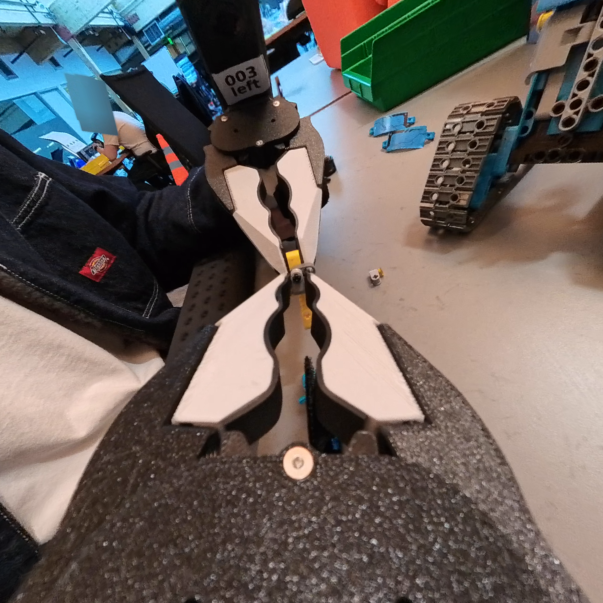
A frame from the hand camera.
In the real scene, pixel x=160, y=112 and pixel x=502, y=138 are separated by 1294 millimetres, point to point.
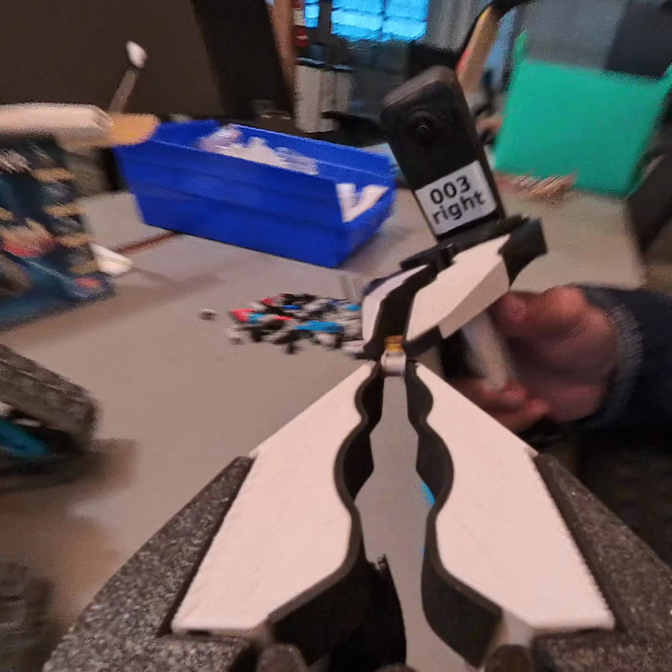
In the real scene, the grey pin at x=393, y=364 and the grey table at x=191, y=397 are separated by 234 millimetres, point to point.
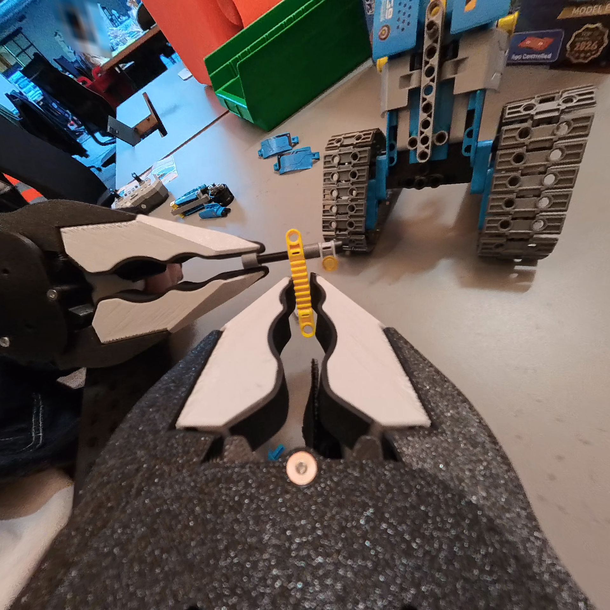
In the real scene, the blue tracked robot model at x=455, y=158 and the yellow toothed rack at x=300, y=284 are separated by 140 millimetres, point to point.
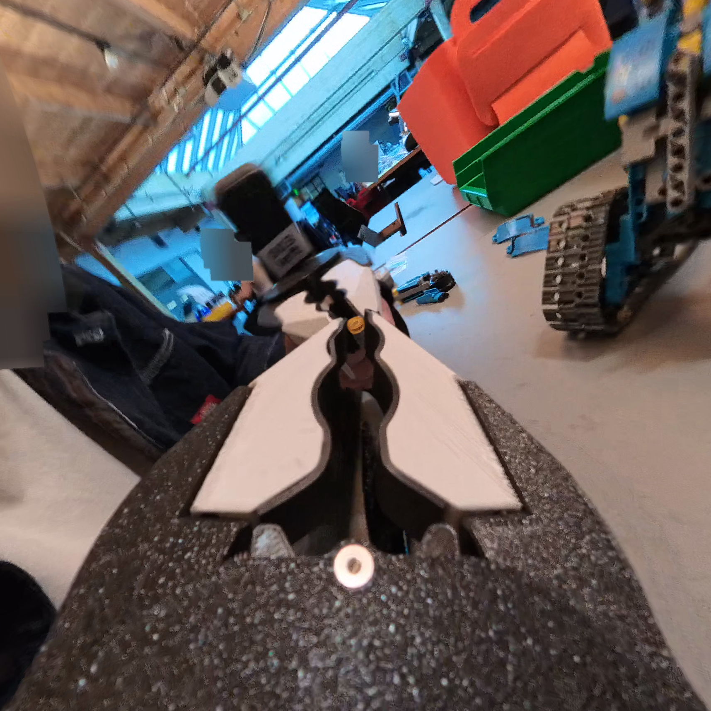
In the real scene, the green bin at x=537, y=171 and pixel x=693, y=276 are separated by 343 millimetres, point to point.
